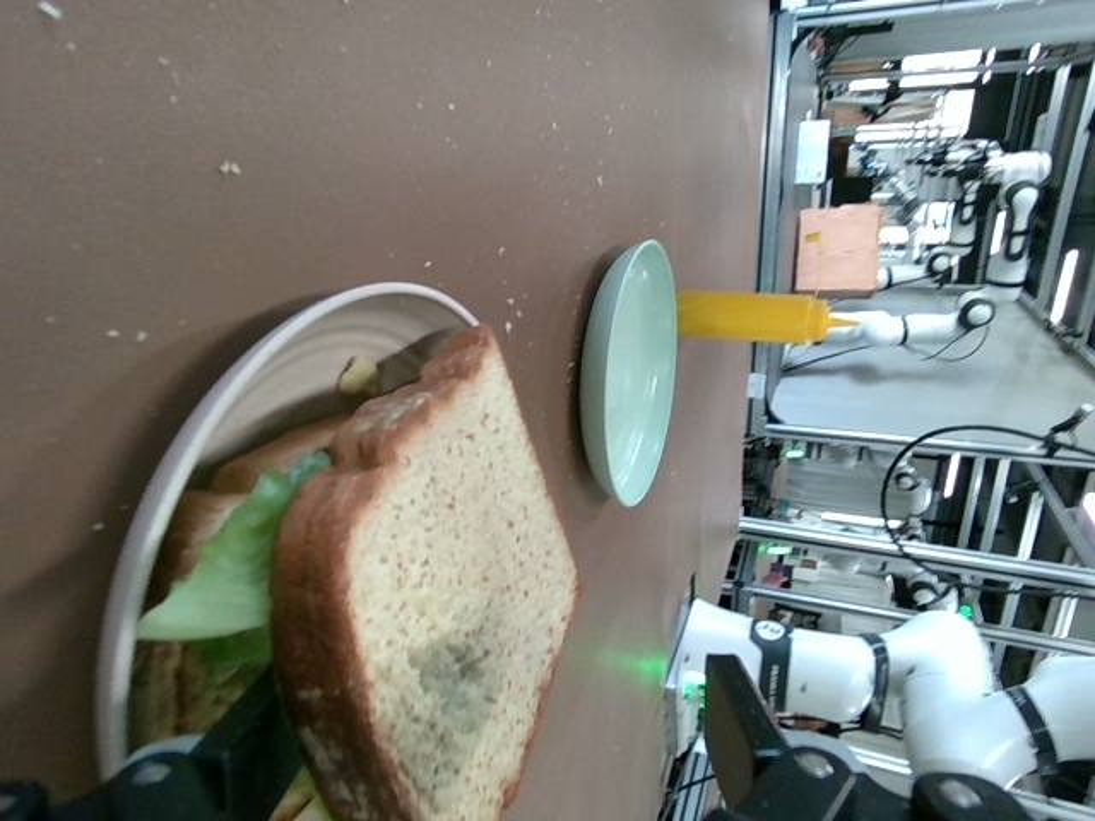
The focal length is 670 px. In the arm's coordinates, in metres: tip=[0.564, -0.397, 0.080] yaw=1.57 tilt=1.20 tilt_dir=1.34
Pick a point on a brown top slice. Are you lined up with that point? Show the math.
Brown top slice: pixel (437, 582)
Where the gripper would land if it went straight down: (462, 655)
Error right in the picture ≈ -0.002 m
Error up in the picture ≈ 0.022 m
Picture right, in the arm's axes = (cos(yaw), sin(yaw)) = (cos(1.57), sin(1.57)) = (0.001, 1.000)
Picture up, in the arm's axes = (-sin(yaw), cos(yaw)) = (-1.000, 0.001)
Move = error right × picture right + error up × picture up = -0.002 × (0.001, 1.000) + 0.022 × (-1.000, 0.001) = (-0.022, -0.002) m
New position = tip + move = (0.564, -0.397) + (-0.022, -0.002) = (0.542, -0.399) m
Length of the move = √((-0.022)² + (-0.002)²) = 0.022 m
Lined up (within 0.02 m)? 0.022 ≥ 0.02, so no
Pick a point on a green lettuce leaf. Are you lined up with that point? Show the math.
Green lettuce leaf: pixel (233, 556)
Where the gripper would land if it went straight down: (462, 655)
Error right in the picture ≈ -0.031 m
Error up in the picture ≈ 0.038 m
Picture right, in the arm's axes = (cos(yaw), sin(yaw)) = (cos(1.57), sin(1.57)) = (0.001, 1.000)
Picture up, in the arm's axes = (-sin(yaw), cos(yaw)) = (-1.000, 0.001)
Move = error right × picture right + error up × picture up = -0.031 × (0.001, 1.000) + 0.038 × (-1.000, 0.001) = (-0.038, -0.031) m
New position = tip + move = (0.564, -0.397) + (-0.038, -0.031) = (0.526, -0.428) m
Length of the move = √((-0.038)² + (-0.031)²) = 0.049 m
Lined up (within 0.02 m)? 0.049 ≥ 0.02, so no
